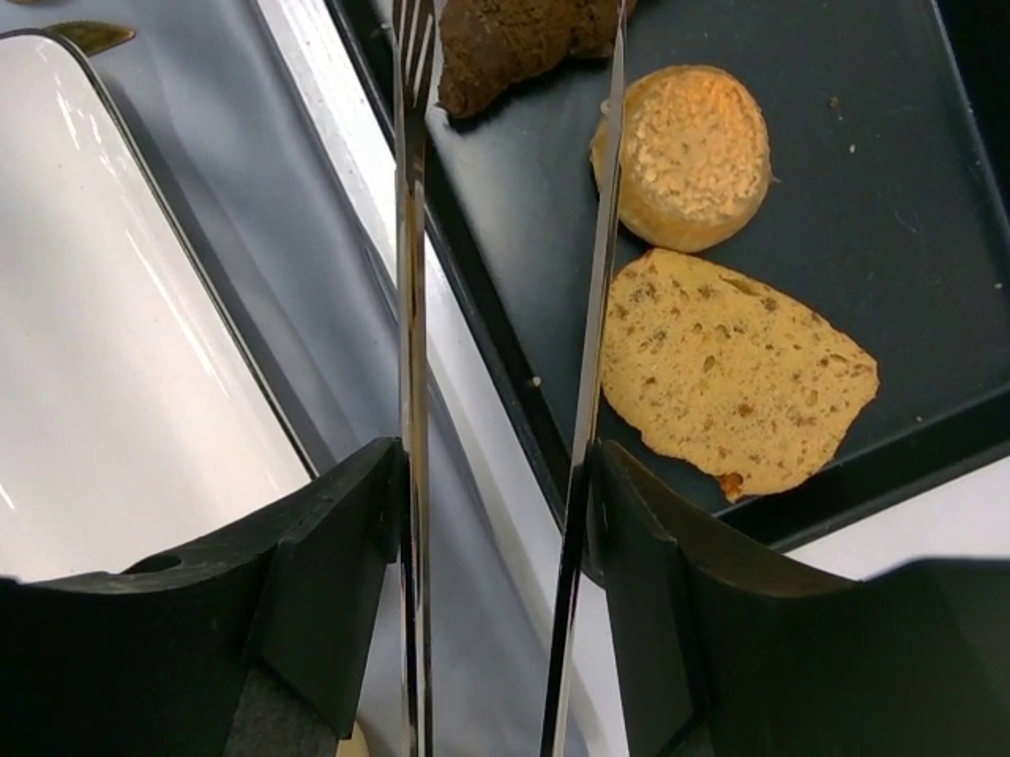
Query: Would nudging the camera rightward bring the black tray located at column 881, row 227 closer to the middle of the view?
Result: Yes.
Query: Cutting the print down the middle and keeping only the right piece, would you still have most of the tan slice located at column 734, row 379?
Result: Yes.
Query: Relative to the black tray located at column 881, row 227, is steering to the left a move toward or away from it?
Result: Away from.
